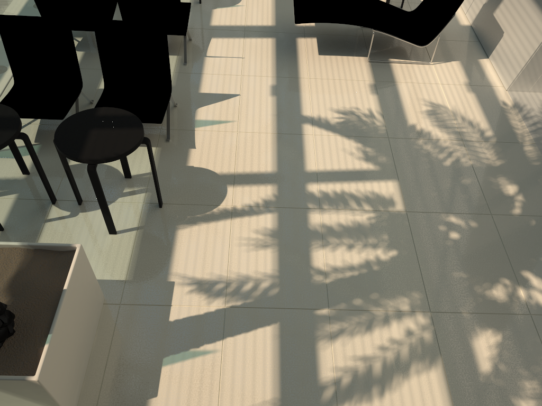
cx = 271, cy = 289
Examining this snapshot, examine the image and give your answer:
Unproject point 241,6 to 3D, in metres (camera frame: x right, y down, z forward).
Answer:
(-0.44, -4.12, 6.73)

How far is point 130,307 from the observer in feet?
11.8

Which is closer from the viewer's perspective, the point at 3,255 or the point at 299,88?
the point at 3,255

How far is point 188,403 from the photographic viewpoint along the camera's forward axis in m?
3.16

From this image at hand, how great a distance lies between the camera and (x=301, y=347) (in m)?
3.46

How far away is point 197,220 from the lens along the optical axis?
4.18m

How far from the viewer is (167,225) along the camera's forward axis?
413cm

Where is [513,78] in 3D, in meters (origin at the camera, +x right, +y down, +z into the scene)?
(2.94, -2.56, 5.60)

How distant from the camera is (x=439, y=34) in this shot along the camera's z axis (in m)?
5.68

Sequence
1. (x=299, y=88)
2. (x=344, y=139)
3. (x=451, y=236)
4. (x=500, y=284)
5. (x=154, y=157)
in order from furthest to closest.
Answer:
(x=299, y=88) → (x=344, y=139) → (x=154, y=157) → (x=451, y=236) → (x=500, y=284)

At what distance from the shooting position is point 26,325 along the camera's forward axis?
2.76 m

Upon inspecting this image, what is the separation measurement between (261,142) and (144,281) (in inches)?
82.1

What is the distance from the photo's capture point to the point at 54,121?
4932mm

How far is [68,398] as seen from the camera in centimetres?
295

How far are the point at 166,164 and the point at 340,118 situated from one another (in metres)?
2.04

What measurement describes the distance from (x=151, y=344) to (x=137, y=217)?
1338 millimetres

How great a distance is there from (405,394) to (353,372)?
1.27ft

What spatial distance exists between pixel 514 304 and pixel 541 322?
24cm

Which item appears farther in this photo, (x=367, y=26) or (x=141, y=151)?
(x=367, y=26)

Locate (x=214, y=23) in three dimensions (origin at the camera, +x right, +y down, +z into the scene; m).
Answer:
(-0.78, -3.68, 6.39)

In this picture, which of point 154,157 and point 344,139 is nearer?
point 154,157

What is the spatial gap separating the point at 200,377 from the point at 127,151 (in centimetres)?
179

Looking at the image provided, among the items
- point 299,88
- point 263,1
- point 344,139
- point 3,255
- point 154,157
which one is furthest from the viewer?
point 263,1
